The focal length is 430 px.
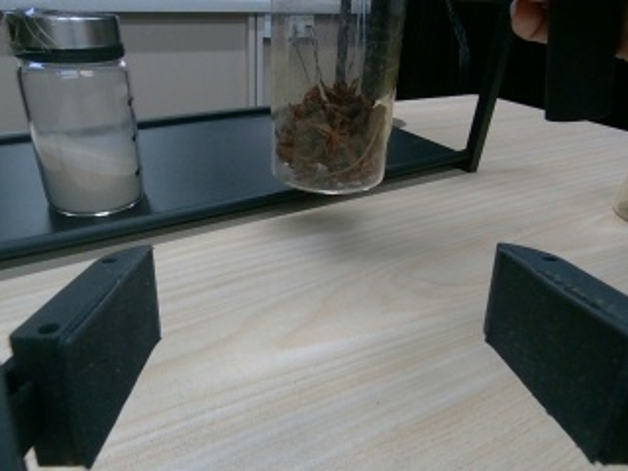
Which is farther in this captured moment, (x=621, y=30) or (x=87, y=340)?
(x=621, y=30)

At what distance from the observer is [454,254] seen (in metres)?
0.253

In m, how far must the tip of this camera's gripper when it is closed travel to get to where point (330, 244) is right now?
0.140

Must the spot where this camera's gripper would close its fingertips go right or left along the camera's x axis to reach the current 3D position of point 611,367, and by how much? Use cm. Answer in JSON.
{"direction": "right", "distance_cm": 4.3}

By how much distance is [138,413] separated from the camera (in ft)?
0.478

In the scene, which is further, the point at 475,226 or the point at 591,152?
the point at 591,152

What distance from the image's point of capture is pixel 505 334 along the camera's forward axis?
94mm

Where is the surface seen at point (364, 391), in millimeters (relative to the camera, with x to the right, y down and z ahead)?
(19, 59, 162)

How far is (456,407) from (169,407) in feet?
0.342

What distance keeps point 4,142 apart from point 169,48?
127.8 centimetres

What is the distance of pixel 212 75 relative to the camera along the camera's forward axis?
156.2 cm

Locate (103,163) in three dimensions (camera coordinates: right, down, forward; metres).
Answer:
(-0.120, -0.041, 0.235)

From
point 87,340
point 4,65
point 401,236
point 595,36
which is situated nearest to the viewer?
point 87,340

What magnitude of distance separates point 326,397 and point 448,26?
1.486m

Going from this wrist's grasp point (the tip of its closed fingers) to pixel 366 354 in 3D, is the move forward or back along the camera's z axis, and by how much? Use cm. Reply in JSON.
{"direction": "forward", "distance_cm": 6.5}

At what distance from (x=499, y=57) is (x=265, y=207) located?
207 mm

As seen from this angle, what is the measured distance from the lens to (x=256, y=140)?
0.382 metres

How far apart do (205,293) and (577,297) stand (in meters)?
0.165

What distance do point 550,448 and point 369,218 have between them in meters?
0.166

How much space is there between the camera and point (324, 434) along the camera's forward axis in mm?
145

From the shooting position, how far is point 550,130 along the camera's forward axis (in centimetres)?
50.6

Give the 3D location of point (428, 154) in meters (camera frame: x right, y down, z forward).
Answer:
(0.097, -0.070, 0.371)

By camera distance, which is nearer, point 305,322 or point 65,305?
point 65,305

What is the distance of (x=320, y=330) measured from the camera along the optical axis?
0.621 feet

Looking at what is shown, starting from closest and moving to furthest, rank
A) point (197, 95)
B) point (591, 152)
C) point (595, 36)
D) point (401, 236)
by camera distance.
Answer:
point (595, 36)
point (401, 236)
point (591, 152)
point (197, 95)

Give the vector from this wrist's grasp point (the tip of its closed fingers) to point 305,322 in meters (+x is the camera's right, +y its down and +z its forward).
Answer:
(-0.007, 0.032, 0.079)

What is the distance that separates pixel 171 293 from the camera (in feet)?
0.670
